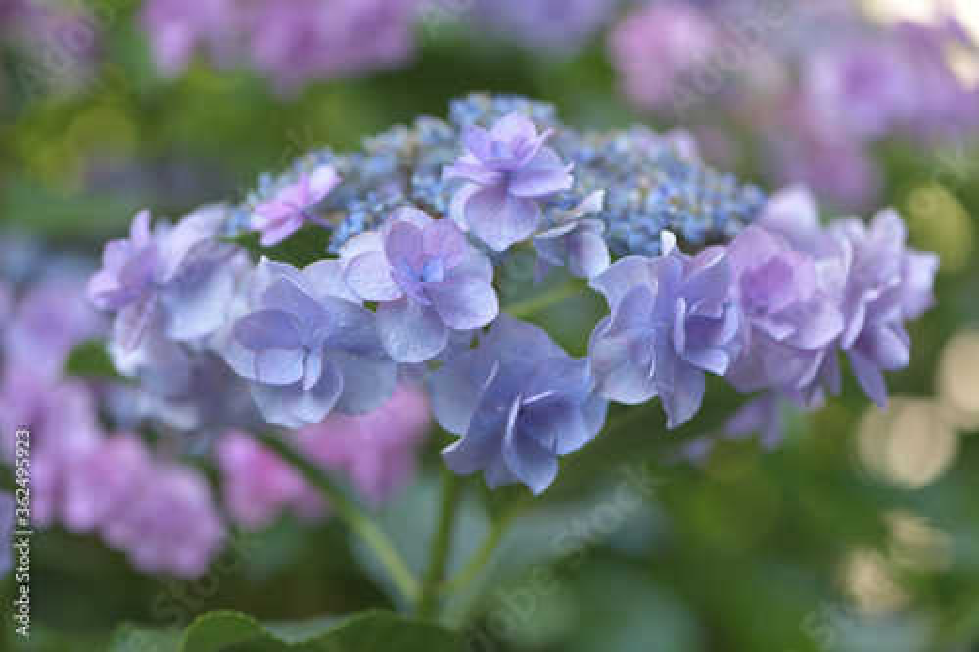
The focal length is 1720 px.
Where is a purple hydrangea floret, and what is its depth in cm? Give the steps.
Location: (664, 329)
Edge pixels: (635, 404), (709, 247)
Size in pixels = √((709 - 635)² + (404 - 247)²) = 174 px
Real size ≈ 3.5 cm
Depth = focal length · real size / size in pixels = 1720 · 3.5 / 174 = 34.6 cm
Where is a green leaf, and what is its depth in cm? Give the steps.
Location: (316, 635)
Edge pixels: (112, 651), (453, 635)
Size in pixels = √((453 - 112)² + (651 - 635)²) = 341 px
Real size ≈ 7.6 cm
Depth = focal length · real size / size in pixels = 1720 · 7.6 / 341 = 38.3 cm
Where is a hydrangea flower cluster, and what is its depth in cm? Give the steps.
Location: (461, 326)
Edge pixels: (102, 308), (936, 267)
Size in pixels = √((936 - 102)² + (308 - 267)²) = 835 px
Real size ≈ 17.2 cm
Depth = focal length · real size / size in pixels = 1720 · 17.2 / 835 = 35.4 cm
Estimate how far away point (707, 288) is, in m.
0.347
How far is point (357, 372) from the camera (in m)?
0.349
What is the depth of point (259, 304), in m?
0.348
